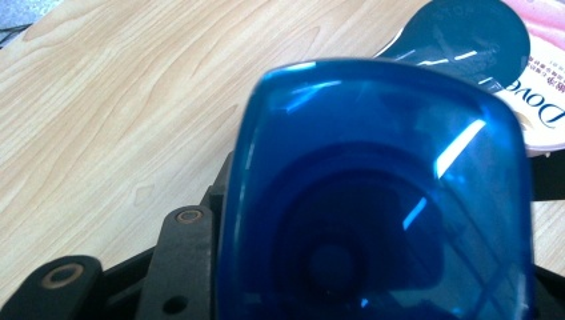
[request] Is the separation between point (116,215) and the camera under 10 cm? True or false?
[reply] False.
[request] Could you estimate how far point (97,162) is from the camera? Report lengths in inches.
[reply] It's about 9.3 in away.
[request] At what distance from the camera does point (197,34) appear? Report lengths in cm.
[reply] That's 25.3 cm.
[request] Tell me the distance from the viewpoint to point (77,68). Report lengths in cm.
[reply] Its depth is about 25.2 cm.
